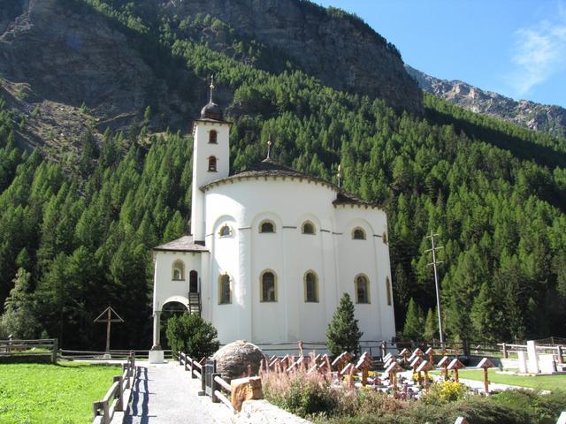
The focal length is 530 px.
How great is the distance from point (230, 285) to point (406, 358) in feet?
37.6

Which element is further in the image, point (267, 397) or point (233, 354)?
point (233, 354)

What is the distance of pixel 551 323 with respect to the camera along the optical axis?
6241cm

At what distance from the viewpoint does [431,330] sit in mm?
60344

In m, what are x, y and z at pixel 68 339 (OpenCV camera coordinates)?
(-22.10, 13.17, 54.59)

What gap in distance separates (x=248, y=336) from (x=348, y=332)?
6.05 meters

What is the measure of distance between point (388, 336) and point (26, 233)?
5329cm

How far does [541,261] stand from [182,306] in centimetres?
4892

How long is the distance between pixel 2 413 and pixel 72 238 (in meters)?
60.8

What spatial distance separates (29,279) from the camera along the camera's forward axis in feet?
200

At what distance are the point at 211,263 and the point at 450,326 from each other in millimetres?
38064

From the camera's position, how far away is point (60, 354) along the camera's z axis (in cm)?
3428

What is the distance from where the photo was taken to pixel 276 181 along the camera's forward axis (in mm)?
32625

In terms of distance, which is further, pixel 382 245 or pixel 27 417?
pixel 382 245

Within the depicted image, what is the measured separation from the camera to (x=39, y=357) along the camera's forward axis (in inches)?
1098

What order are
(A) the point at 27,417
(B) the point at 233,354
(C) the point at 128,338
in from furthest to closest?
1. (C) the point at 128,338
2. (B) the point at 233,354
3. (A) the point at 27,417

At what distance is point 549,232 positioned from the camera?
7900 cm

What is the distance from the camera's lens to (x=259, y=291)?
1232 inches

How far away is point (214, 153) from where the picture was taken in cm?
3869

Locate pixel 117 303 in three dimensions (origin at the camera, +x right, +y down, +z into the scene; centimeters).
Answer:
(-1836, 1013, 5866)

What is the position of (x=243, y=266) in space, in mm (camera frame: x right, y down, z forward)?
(-2358, 3259, 31750)

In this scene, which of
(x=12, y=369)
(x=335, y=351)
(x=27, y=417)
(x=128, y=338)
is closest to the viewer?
(x=27, y=417)

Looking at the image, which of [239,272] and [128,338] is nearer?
[239,272]
